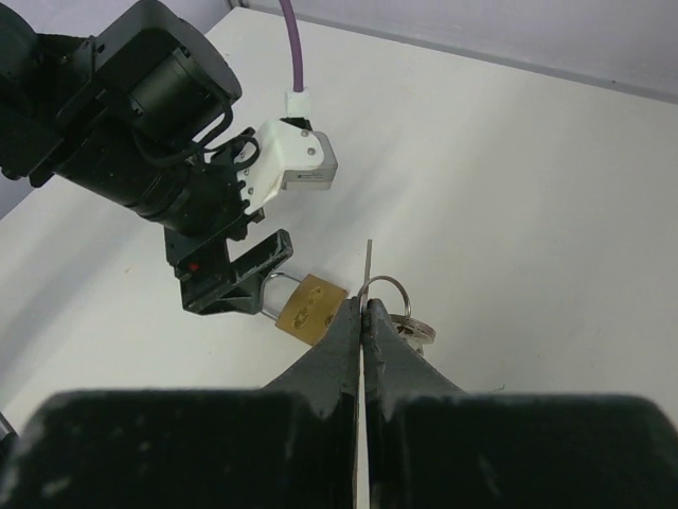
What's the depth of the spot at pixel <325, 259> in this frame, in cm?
51.9cm
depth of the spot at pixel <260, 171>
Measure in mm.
335mm
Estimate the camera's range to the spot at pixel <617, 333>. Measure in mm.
390mm
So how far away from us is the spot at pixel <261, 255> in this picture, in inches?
13.6in
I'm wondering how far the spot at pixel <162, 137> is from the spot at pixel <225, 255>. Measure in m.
0.104m
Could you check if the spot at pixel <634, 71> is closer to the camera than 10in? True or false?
False
